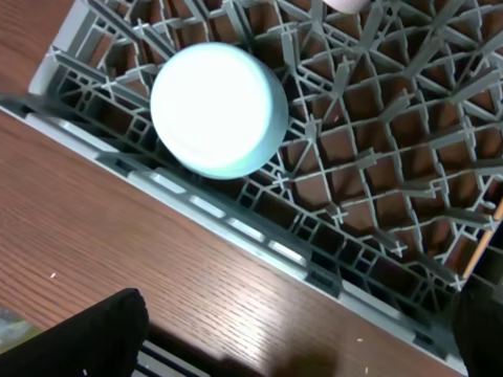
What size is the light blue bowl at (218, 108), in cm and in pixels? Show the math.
Actual size ≈ 11.1 cm
Edges: (169, 60), (268, 159)
Size in the image = sqrt((268 - 169)^2 + (159 - 60)^2) = 140 px
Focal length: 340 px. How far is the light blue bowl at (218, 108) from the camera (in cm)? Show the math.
Depth = focal length * actual size / size in the image = 340 * 11.1 / 140 = 27.0 cm
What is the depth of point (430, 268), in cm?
33.8
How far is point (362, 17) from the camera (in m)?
0.344
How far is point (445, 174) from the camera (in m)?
0.345
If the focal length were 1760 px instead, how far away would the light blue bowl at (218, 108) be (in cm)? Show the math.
Depth = focal length * actual size / size in the image = 1760 * 11.1 / 140 = 139.5 cm
